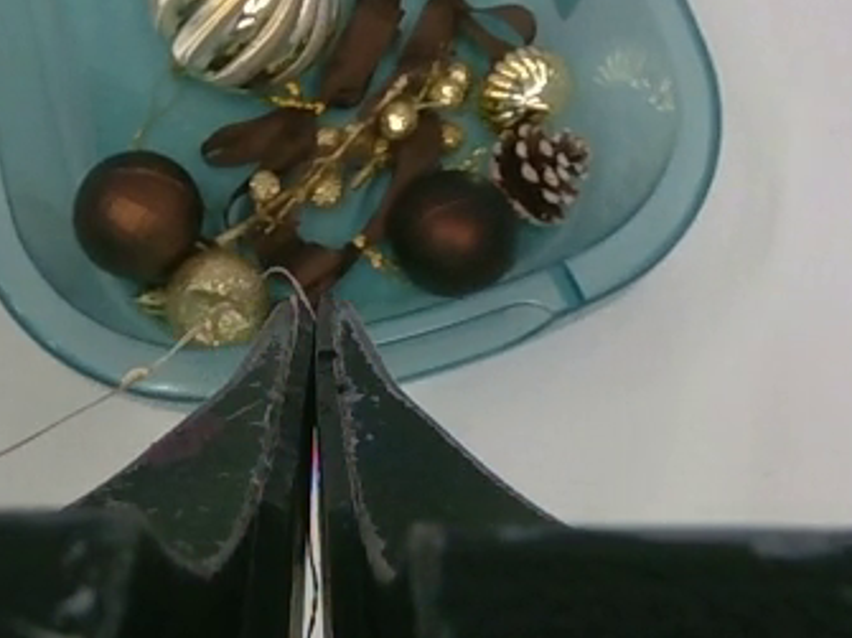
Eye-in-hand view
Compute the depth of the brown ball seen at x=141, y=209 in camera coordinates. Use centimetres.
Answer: 35.5 centimetres
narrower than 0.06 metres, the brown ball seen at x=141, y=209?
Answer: yes
